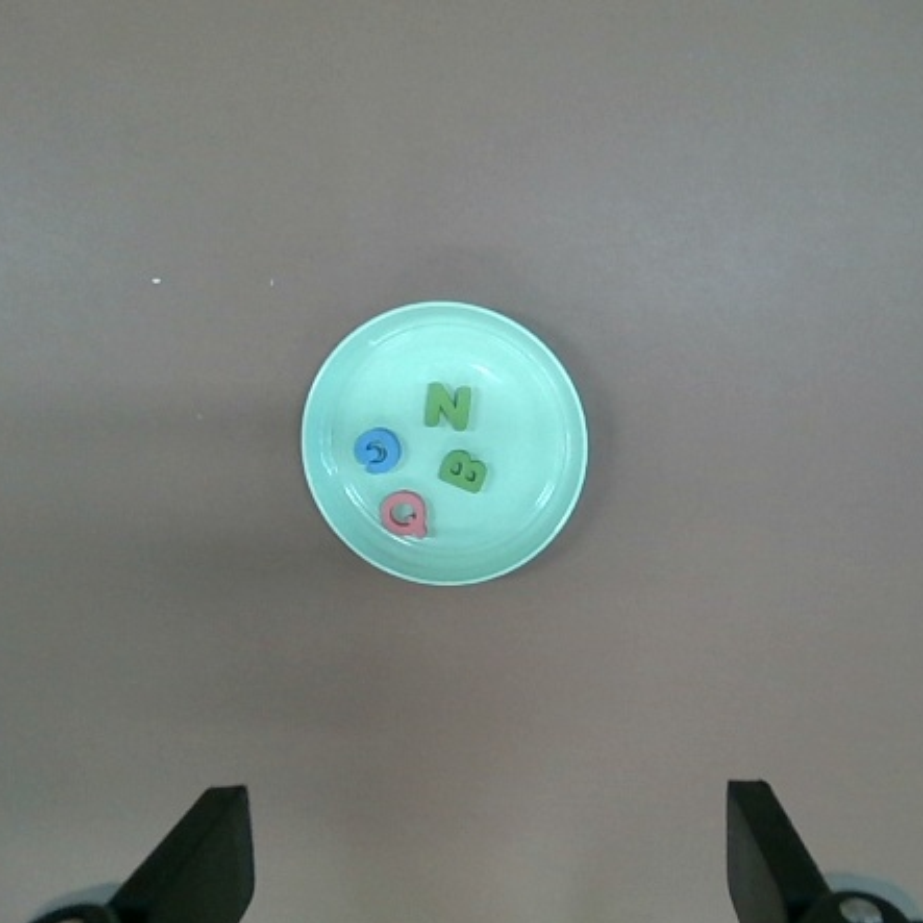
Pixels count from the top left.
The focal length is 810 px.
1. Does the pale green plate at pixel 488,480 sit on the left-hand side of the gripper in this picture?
yes
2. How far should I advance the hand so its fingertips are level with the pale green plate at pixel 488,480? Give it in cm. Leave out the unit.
42.7
